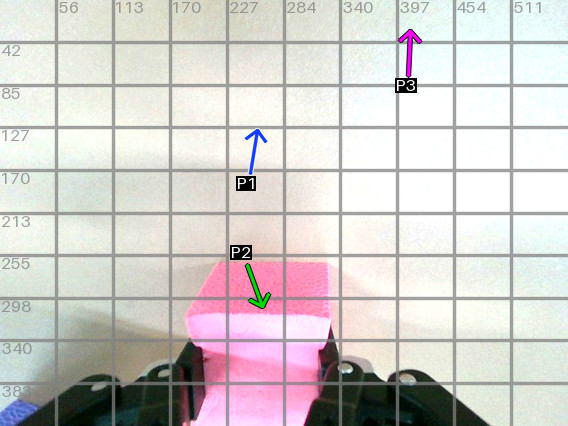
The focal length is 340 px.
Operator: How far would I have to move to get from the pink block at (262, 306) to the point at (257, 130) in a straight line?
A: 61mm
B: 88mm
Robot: B
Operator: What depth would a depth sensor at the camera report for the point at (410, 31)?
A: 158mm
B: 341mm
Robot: A
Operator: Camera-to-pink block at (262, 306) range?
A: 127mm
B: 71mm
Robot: A
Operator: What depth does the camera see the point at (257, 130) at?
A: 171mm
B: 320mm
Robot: A
